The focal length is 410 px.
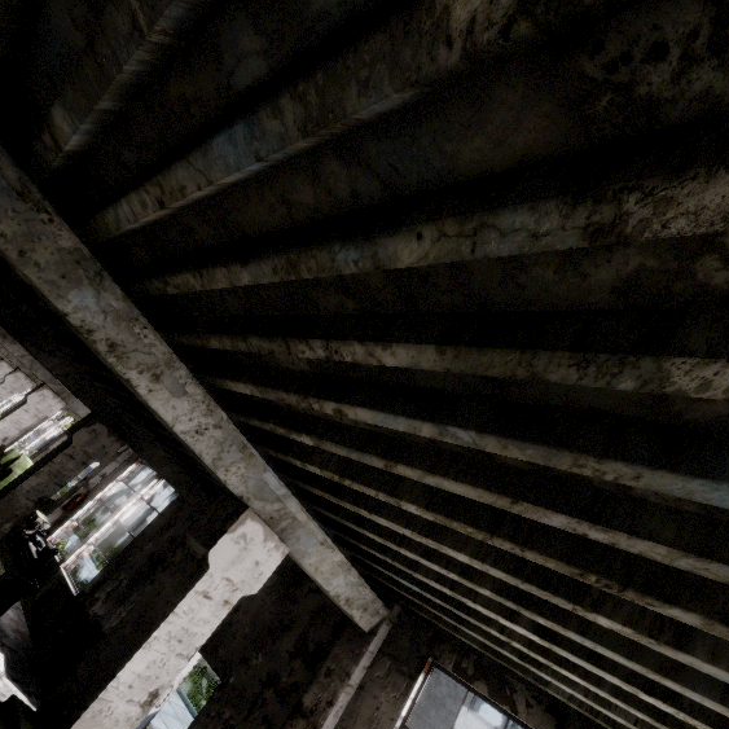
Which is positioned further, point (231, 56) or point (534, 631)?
point (534, 631)

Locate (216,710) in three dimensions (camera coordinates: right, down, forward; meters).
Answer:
(-2.22, 5.24, 6.30)

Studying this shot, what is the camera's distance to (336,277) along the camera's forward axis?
7.06 ft

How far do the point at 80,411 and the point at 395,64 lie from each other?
15635 millimetres

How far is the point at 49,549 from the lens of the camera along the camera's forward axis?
9.65 m

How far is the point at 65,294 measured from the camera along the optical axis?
323cm

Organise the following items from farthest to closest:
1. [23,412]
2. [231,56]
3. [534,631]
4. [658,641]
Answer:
[23,412] → [534,631] → [658,641] → [231,56]

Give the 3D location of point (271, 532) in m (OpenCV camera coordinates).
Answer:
(-1.00, 1.83, 4.53)

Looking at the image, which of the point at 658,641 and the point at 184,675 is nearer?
the point at 658,641

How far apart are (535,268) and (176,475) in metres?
10.2

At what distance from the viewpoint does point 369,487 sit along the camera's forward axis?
11.4ft

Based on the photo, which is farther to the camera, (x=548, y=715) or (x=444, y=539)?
(x=548, y=715)

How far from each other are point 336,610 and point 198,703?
1135 cm

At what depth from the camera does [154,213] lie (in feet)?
8.27

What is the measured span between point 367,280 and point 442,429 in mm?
864

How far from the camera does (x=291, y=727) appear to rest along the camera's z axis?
17.8ft

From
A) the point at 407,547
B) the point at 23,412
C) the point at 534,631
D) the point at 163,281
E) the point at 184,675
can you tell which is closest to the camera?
the point at 163,281

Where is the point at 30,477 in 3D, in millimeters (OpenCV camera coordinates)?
(-6159, 2093, 7940)

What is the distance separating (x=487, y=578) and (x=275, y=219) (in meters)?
3.24

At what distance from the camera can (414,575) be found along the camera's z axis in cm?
448

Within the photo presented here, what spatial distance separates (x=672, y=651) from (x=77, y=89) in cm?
437

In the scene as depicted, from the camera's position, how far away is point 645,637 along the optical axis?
91.5 inches

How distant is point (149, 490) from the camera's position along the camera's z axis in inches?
492
